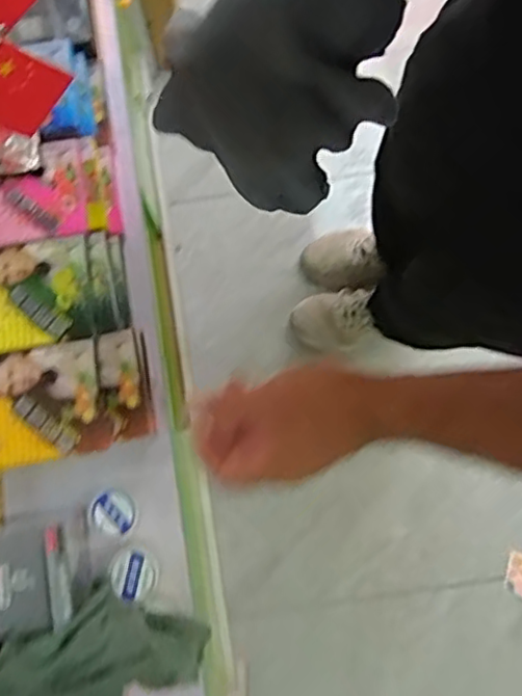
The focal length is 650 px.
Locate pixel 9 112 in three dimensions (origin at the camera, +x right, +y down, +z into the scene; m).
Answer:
(-0.232, -0.216, 0.555)

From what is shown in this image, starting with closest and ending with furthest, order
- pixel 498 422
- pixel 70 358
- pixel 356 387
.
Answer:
pixel 498 422
pixel 356 387
pixel 70 358

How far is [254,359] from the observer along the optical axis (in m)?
1.325

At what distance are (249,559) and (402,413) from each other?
0.908m

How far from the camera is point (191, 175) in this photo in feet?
4.407

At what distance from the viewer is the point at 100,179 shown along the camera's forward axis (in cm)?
69.6

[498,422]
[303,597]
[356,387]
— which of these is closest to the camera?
[498,422]

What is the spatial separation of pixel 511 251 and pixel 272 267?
734 mm

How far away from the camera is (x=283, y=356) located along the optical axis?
52.69 inches

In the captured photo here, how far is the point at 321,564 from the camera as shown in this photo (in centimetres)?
126.1

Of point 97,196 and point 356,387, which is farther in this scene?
point 97,196

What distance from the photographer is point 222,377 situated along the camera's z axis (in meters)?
1.295

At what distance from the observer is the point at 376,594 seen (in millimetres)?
1279

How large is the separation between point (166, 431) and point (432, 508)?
738 mm

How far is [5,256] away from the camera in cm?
63.7

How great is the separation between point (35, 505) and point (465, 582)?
2.869ft

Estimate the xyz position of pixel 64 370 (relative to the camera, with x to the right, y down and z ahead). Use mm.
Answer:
(-190, 19, 628)

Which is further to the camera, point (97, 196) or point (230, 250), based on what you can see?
point (230, 250)

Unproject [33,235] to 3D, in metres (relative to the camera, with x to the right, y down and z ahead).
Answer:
(-0.233, -0.116, 0.640)

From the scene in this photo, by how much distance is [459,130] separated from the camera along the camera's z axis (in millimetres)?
665

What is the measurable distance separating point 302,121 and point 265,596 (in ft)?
3.282

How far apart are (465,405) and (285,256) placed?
0.962m

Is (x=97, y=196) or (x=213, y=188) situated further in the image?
(x=213, y=188)
